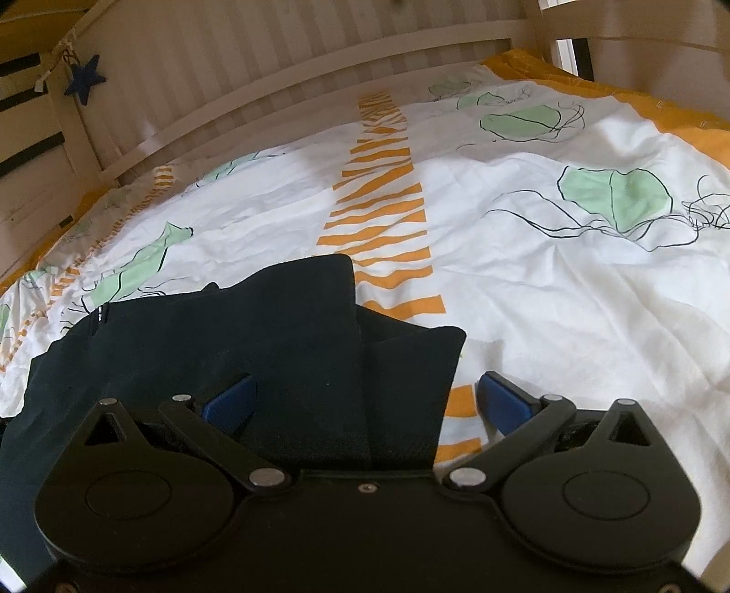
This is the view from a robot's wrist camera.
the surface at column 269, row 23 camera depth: 80.3cm
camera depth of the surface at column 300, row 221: 33.9cm
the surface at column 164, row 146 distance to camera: 104.7cm
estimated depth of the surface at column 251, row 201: 47.2cm
